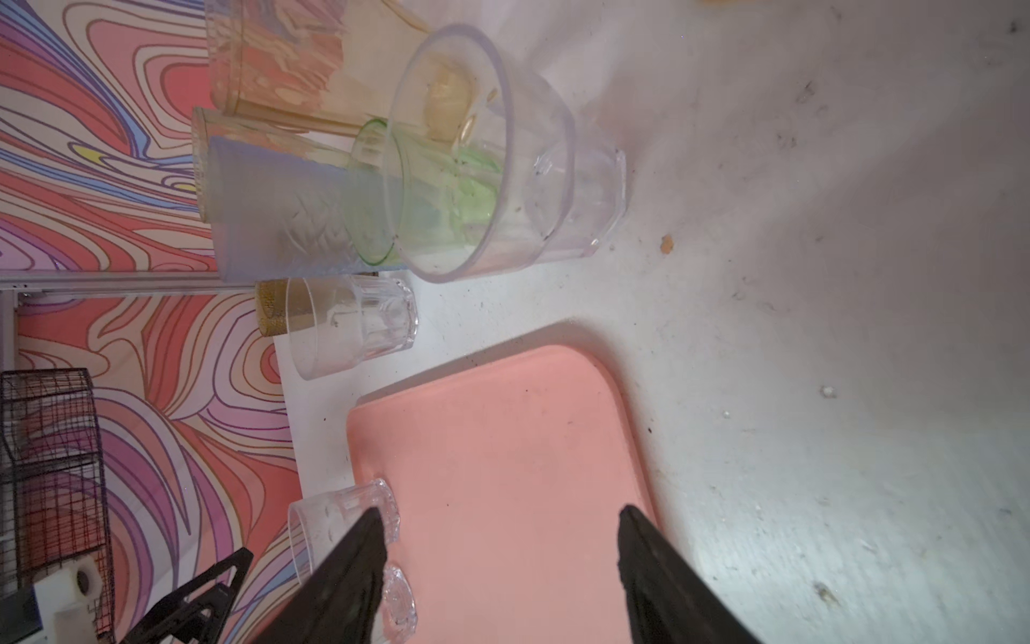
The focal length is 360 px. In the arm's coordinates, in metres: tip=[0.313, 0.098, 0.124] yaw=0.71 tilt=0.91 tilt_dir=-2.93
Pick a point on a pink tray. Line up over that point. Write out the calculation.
Pink tray: at (502, 452)
Where the gripper would land: (665, 423)
Offset right in the picture ≈ -0.109 m
Offset up in the picture ≈ -0.047 m
Picture right, in the arm's axes = (cos(yaw), sin(yaw)) = (cos(0.71), sin(0.71)) = (0.758, 0.652)
Picture up, in the arm's axes = (-sin(yaw), cos(yaw)) = (-0.652, 0.758)
Move = offset right · picture right + offset up · picture up = -0.109 · (0.758, 0.652) + (-0.047) · (-0.652, 0.758) = (-0.052, -0.107) m
Target = tip + move = (0.313, 0.098) + (-0.052, -0.107) = (0.261, -0.009) m
Length of the move = √((-0.052)² + (-0.107)²) = 0.119 m
Lined up before moving (within 0.02 m)? 0.119 ≥ 0.02, so no
